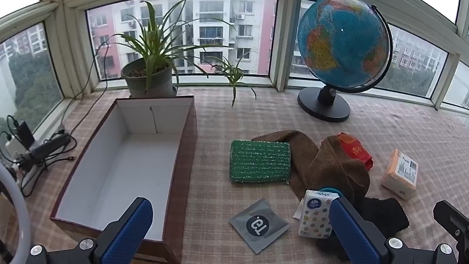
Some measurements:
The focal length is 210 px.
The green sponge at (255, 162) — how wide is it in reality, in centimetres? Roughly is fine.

8 centimetres

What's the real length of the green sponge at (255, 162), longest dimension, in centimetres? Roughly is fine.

12 centimetres

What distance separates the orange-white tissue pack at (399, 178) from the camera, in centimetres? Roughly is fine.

35 centimetres

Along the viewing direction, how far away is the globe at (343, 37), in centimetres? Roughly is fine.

37 centimetres

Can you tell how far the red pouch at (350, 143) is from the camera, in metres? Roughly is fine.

0.42 metres

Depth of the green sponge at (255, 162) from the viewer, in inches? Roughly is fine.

15 inches

